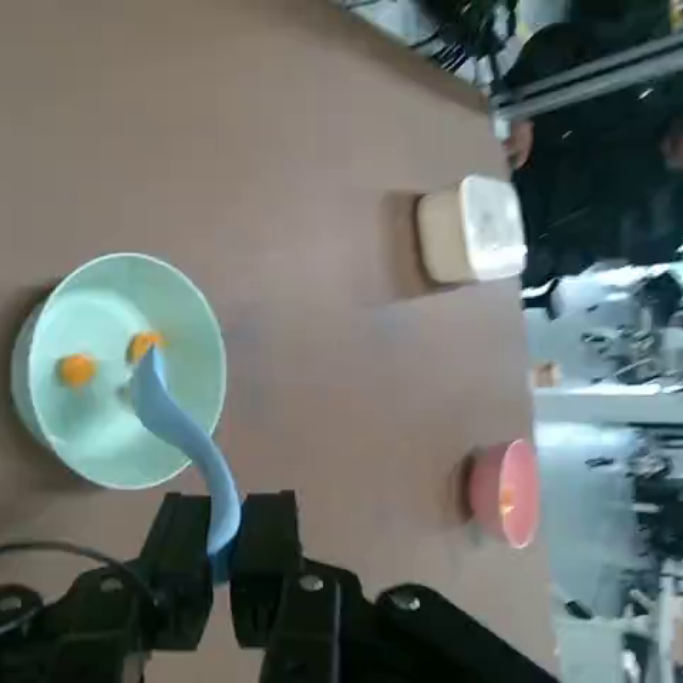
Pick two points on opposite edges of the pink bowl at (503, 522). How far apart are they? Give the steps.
Real span ≈ 11.7 cm
Opposite edges: (503, 443), (503, 541)
Span in pixels = 541 - 443 = 98 px
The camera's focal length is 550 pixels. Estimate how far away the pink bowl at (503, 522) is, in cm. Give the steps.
Distance = focal length · real span / span in pixels = 550 · 11.7 / 98 = 65.7 cm
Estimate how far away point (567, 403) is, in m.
2.50
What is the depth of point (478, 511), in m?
0.67
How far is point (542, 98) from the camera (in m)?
0.83
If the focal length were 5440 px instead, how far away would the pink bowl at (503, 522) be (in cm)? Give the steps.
Distance = focal length · real span / span in pixels = 5440 · 11.7 / 98 = 649.5 cm
